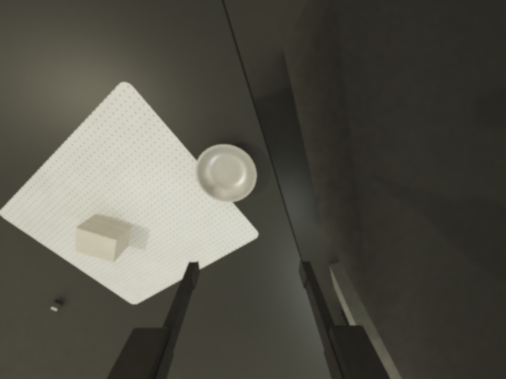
left/right shift for the bowl seen at 225,173: 3.5 cm left
the block seen at 102,238 forward offset from fingertips along the gripper's pointing direction: 13.2 cm
lateral correction for the surface at 192,227: left
remaining stroke from the jaw tips to the bowl seen at 225,173: 15.8 cm
